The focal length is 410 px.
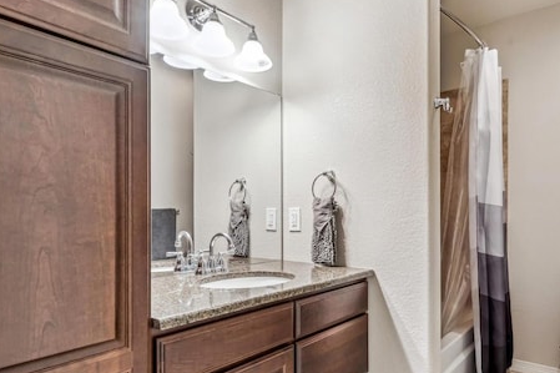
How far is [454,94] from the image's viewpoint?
9.29ft

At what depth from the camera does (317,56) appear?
2.09m

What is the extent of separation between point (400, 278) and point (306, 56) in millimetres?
1206

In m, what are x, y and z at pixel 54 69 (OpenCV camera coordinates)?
(-0.45, -0.24, 0.87)

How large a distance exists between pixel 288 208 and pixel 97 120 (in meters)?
1.32

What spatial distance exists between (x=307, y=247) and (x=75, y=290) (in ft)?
4.33

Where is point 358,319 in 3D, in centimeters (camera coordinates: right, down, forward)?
(35, 58, 175)

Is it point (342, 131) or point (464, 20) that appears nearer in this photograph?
point (342, 131)

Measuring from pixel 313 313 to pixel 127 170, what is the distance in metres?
0.86

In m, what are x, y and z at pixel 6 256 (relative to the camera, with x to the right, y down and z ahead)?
(-0.50, 0.13, 0.78)

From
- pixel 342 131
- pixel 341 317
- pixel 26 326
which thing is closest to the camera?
pixel 26 326

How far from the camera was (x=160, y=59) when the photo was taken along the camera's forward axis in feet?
5.83

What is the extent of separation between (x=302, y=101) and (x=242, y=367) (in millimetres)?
1361

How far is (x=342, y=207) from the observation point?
195 cm

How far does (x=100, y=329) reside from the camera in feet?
2.98

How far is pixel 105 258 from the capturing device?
93cm

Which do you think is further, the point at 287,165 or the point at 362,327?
the point at 287,165

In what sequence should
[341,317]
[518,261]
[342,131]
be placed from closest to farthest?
[341,317], [342,131], [518,261]

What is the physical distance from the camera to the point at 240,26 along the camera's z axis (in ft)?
6.84

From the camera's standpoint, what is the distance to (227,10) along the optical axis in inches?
80.0

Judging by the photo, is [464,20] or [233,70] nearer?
[233,70]

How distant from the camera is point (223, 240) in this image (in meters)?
2.06

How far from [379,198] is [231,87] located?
2.96ft
